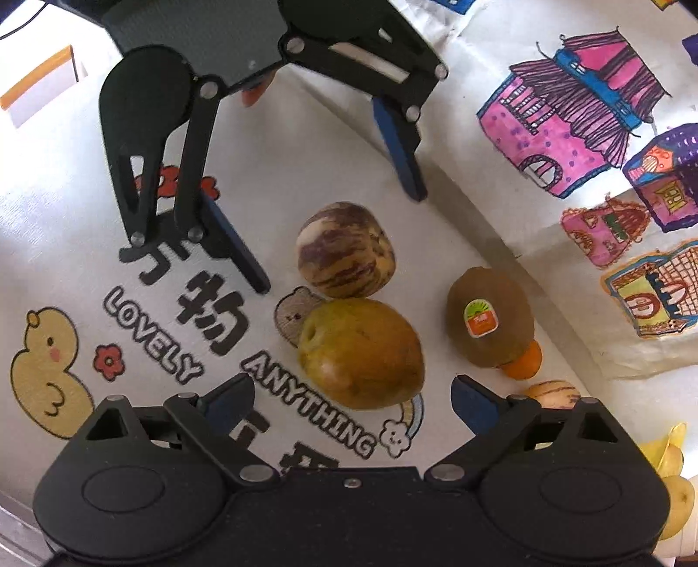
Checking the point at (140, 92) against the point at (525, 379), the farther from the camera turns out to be the point at (525, 379).
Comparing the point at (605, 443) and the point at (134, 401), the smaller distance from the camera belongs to the point at (605, 443).
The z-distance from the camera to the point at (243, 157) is 18 centimetres.
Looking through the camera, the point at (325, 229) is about 14 centimetres away.
